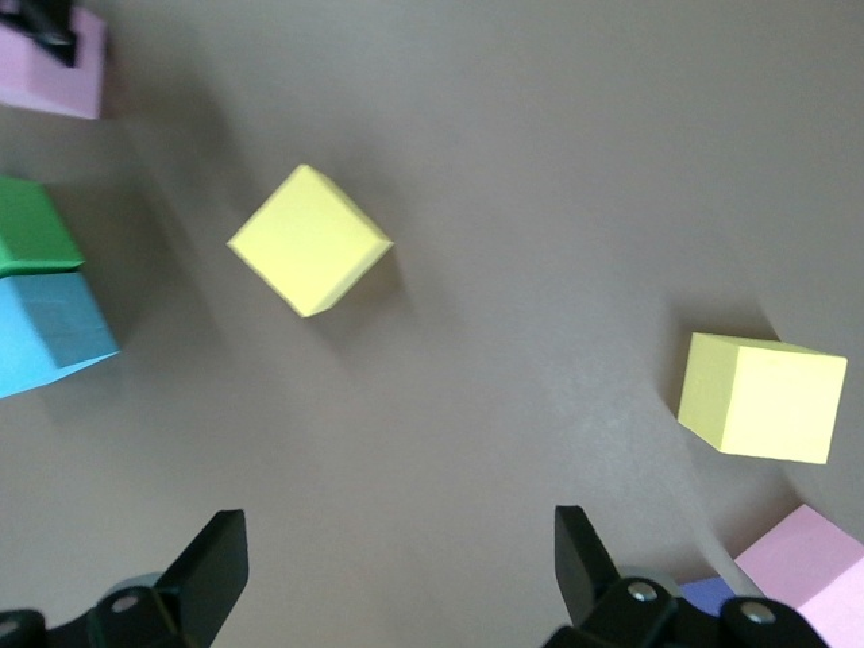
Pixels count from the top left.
- Suppose this picture is shown in an ordinary, unmirrored preview. Does the purple block at [805, 563] appear on the left or right side of the light blue block at [56, 334]?
1. left 2. right
- 2
- If the items were numbered upward starting from the bottom of the picture, which of the light blue block at [56, 334] or the purple block at [805, 563] gets the smaller number?
1. the light blue block 2. the purple block
- 2
- If the light blue block at [56, 334] and the yellow cube at [760, 397] swapped places, which way would the light blue block at [56, 334] have to move across the image, right or left?
1. right 2. left
- 1
- If a gradient fades the image to black at its top edge, which of the light blue block at [56, 334] or the purple block at [805, 563] would be dimmed more?
1. the purple block 2. the light blue block
- 2
- Working left-to-right across the frame, which of the yellow cube at [760, 397] and the pink block at [37, 81] gets handled last, the pink block at [37, 81] or the yellow cube at [760, 397]?
1. the pink block 2. the yellow cube
- 2
- Moving from the pink block at [37, 81] to the purple block at [805, 563], does the horizontal pixel coordinate increase?
1. yes 2. no
- 1
